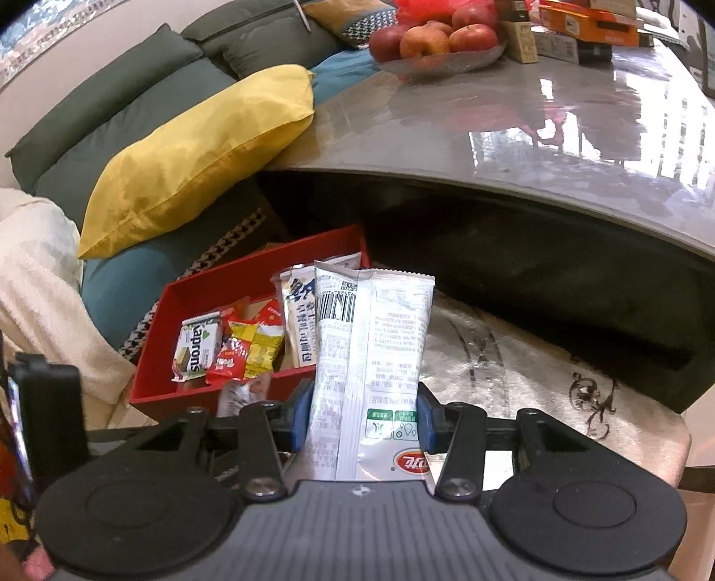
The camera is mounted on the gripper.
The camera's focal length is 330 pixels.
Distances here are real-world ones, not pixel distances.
If I drew a straight line from the spot at pixel (337, 52) to the spot at pixel (213, 154), how long would it be?
Answer: 44.1 inches or so.
If I drew a straight line from the spot at pixel (114, 110) to the spot at pixel (633, 369), how long would it be?
Answer: 52.3 inches or so.
If I drew a straight line from the spot at pixel (525, 374) to the spot at pixel (210, 373), how long would it be?
Answer: 12.3 inches or so.
What distance separates the spot at pixel (633, 369) from the camera?
Answer: I'd estimate 8.8 inches.
Looking at this photo, what's the depth of the spot at pixel (337, 52)?
Answer: About 40.6 inches from the camera.
Need depth of the spot at pixel (210, 373) from the camera.
Answer: About 12.6 inches from the camera.
Order the spot at pixel (525, 374) and the spot at pixel (91, 376) by distance to the camera: which is closest?
Answer: The spot at pixel (525, 374) is closest.
The spot at pixel (114, 110) further away than the spot at pixel (213, 154)? Reply YES or NO.
Answer: YES
